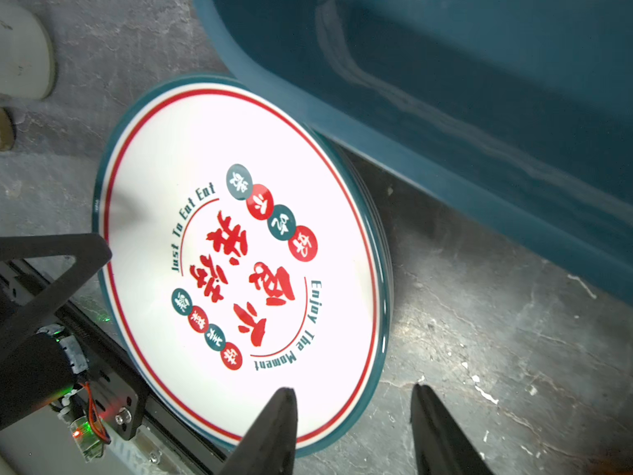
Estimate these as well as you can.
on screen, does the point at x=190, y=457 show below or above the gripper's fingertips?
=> In the photo, the point at x=190, y=457 is below the gripper's fingertips.
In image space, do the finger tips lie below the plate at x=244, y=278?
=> Yep.
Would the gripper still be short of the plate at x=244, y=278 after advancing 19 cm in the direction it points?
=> nope
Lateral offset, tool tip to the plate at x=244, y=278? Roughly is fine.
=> Around 6 cm left.
